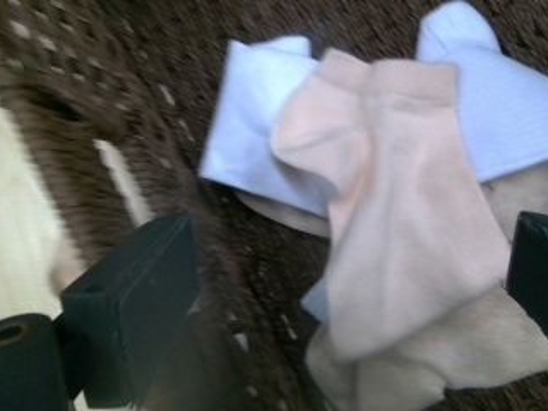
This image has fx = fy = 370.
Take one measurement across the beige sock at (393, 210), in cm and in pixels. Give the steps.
Real size ≈ 13.2 cm
Edge pixels: (347, 55), (427, 323)
Size in the image = √((427 − 347)² + (323 − 55)²) = 280 px
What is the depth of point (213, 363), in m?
0.120
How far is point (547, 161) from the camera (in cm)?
16.5
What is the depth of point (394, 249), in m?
0.153
